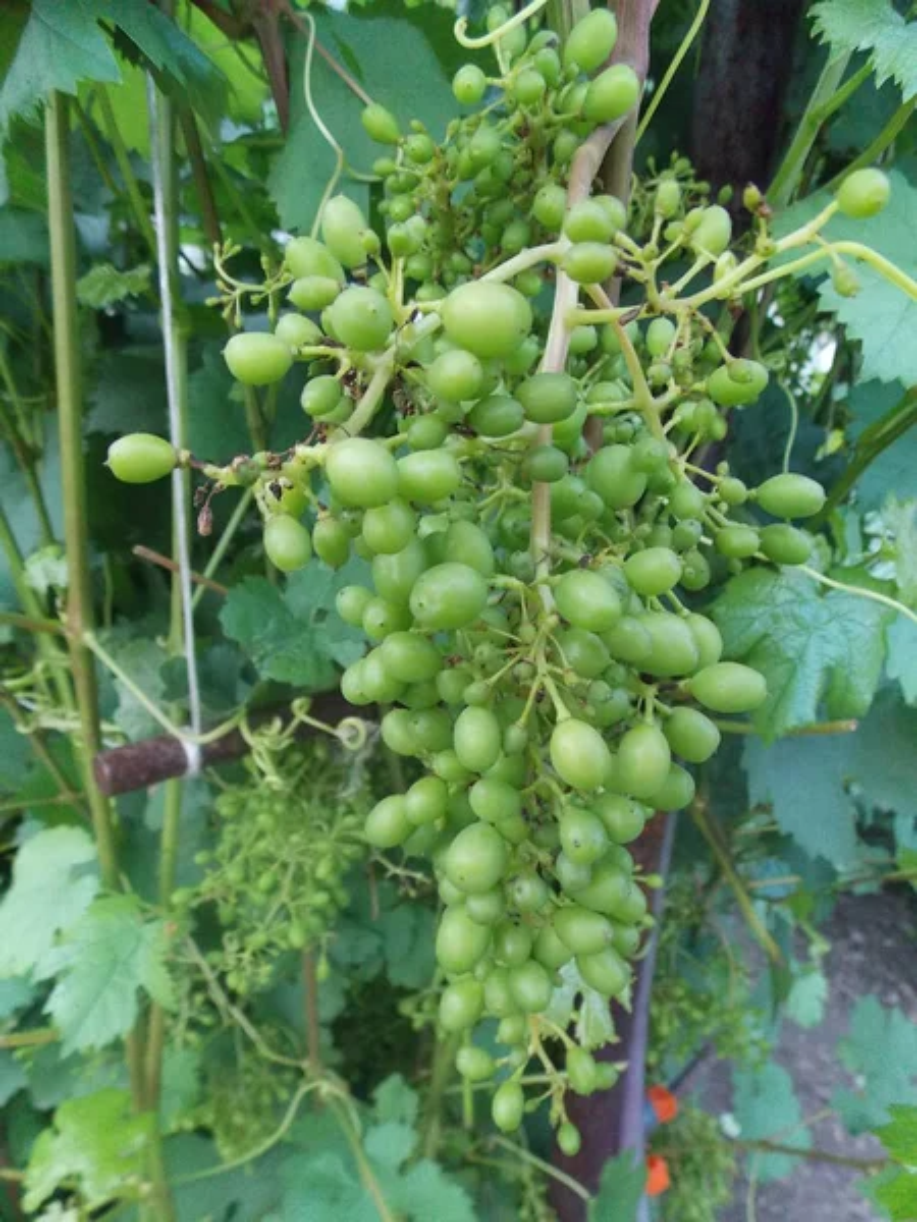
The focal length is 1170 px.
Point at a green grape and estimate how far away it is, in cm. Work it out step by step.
Position in the image: (486, 318)
Endpoints: (441, 310), (530, 326)
Size in pixels = √((530 - 441)² + (326 - 310)²) = 90 px
Physical size ≈ 1.5 cm
Depth = focal length · physical size / size in pixels = 1170 · 1.5 / 90 = 19.5 cm
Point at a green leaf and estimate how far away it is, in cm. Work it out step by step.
Position in the image: (801, 646)
Endpoints: (728, 583), (869, 703)
Size in pixels = √((869 - 728)² + (703 - 583)²) = 185 px
Physical size ≈ 4.7 cm
Depth = focal length · physical size / size in pixels = 1170 · 4.7 / 185 = 29.7 cm
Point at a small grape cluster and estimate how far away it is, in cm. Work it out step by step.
Position in the image: (276, 872)
Endpoints: (223, 976), (327, 748)
Size in pixels = √((327 - 223)² + (976 - 748)²) = 251 px
Physical size ≈ 7.4 cm
Depth = focal length · physical size / size in pixels = 1170 · 7.4 / 251 = 34.5 cm
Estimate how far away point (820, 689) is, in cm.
29.6
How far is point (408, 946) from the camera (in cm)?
44.0
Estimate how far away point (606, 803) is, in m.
0.22
